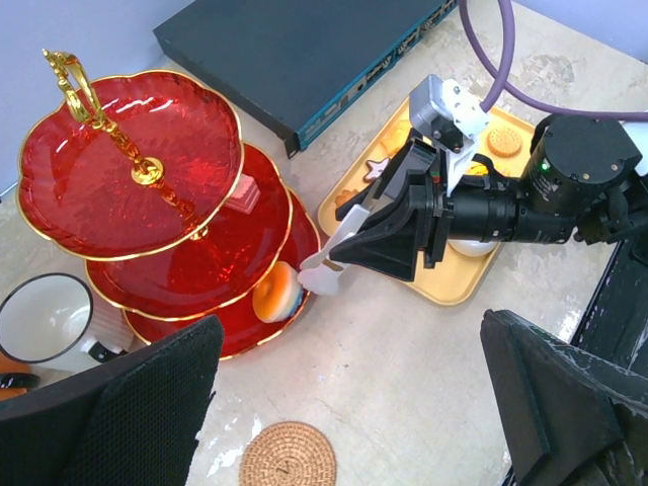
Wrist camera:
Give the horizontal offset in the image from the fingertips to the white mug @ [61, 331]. Probably 12.2 inches left.
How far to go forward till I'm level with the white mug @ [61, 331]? It's 5.7 inches.
